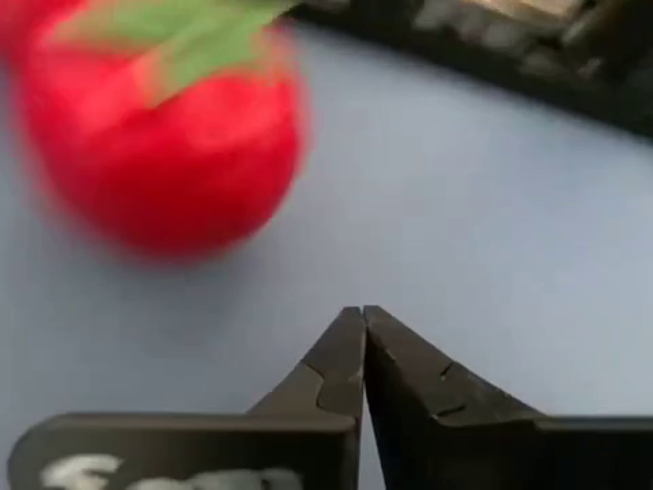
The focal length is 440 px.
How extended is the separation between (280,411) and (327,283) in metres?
0.077

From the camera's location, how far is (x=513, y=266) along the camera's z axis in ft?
0.518

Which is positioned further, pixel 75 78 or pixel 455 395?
pixel 75 78

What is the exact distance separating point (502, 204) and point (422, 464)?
0.137 m

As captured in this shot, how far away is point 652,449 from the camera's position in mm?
35

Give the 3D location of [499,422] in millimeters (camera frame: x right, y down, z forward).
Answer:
(16, 16, 41)

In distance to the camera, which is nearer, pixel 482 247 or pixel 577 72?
pixel 482 247

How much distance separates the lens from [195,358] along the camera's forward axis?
10.9 centimetres

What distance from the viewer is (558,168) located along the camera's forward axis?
0.205 m

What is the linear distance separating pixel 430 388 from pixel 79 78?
0.319 ft

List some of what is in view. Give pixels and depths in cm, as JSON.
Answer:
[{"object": "blue table", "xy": [562, 245], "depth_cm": 17.2}, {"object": "red apple", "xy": [158, 143], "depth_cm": 9.4}]

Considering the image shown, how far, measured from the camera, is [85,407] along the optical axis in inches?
3.78

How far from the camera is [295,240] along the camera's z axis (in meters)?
0.140

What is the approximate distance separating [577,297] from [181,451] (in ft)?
0.520

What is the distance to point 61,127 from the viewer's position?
96 mm

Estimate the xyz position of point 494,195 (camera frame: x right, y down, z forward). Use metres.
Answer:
(0.068, -0.020, 0.180)

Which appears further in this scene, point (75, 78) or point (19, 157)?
point (19, 157)

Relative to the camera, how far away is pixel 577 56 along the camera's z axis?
23.6 cm
